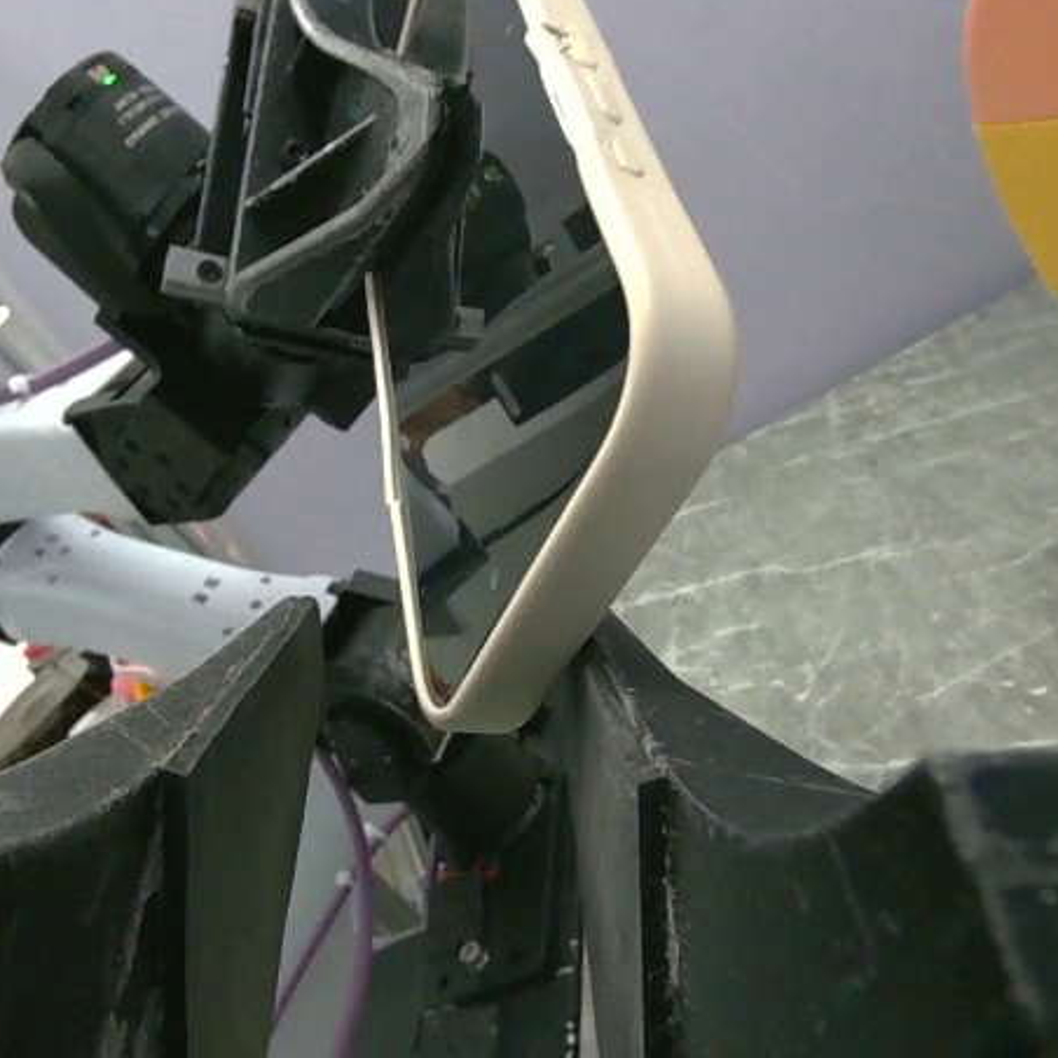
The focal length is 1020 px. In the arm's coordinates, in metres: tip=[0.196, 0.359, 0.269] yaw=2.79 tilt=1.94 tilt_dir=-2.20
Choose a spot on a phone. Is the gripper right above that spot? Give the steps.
Phone: at (551, 427)
Where the gripper would land: (445, 619)
Offset right in the picture ≈ 0.032 m
Offset up in the picture ≈ -0.014 m, after correcting for the viewing angle (in raw pixels, the point is above the landing spot)
Picture right, in the arm's axes = (cos(yaw), sin(yaw)) = (cos(2.79), sin(2.79)) = (-0.939, 0.344)
Picture up, in the arm's axes = (-sin(yaw), cos(yaw)) = (-0.344, -0.939)
Move = offset right · picture right + offset up · picture up = 0.032 · (-0.939, 0.344) + (-0.014) · (-0.344, -0.939) = (-0.025, 0.024) m
New position = tip + move = (0.196, 0.359) + (-0.025, 0.024) = (0.171, 0.383) m
Length of the move = √((-0.025)² + 0.024²) = 0.035 m
Lined up (within 0.02 m)? 0.035 ≥ 0.02, so no
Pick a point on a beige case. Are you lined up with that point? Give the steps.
Beige case: at (668, 427)
Where the gripper would land: (445, 619)
Offset right in the picture ≈ 0.044 m
Offset up in the picture ≈ -0.033 m, after correcting for the viewing angle (in raw pixels, the point is above the landing spot)
Picture right, in the arm's axes = (cos(yaw), sin(yaw)) = (cos(2.79), sin(2.79)) = (-0.939, 0.344)
Picture up, in the arm's axes = (-sin(yaw), cos(yaw)) = (-0.344, -0.939)
Move = offset right · picture right + offset up · picture up = 0.044 · (-0.939, 0.344) + (-0.033) · (-0.344, -0.939) = (-0.030, 0.046) m
New position = tip + move = (0.196, 0.359) + (-0.030, 0.046) = (0.166, 0.405) m
Length of the move = √((-0.030)² + 0.046²) = 0.055 m
Lined up (within 0.02 m)? 0.055 ≥ 0.02, so no
